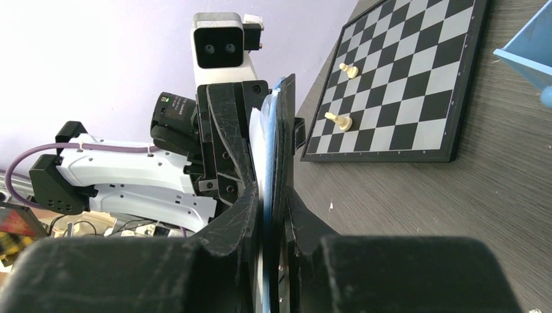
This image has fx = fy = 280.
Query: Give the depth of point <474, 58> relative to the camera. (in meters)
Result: About 0.302m
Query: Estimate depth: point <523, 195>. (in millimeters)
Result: About 235mm
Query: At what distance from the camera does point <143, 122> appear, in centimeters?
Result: About 71.4cm
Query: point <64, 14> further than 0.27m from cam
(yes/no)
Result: Yes
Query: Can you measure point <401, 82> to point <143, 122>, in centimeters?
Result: About 60.8cm
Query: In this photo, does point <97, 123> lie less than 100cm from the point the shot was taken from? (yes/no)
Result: Yes
